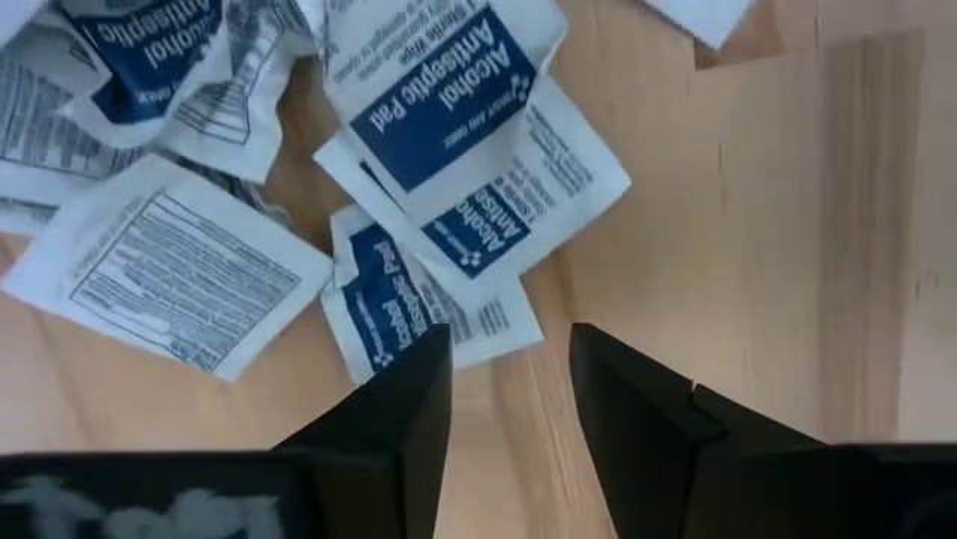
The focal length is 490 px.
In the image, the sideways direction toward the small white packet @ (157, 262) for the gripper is left.
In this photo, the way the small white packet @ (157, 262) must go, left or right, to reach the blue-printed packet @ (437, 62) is right.
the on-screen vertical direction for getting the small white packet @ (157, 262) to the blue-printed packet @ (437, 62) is up
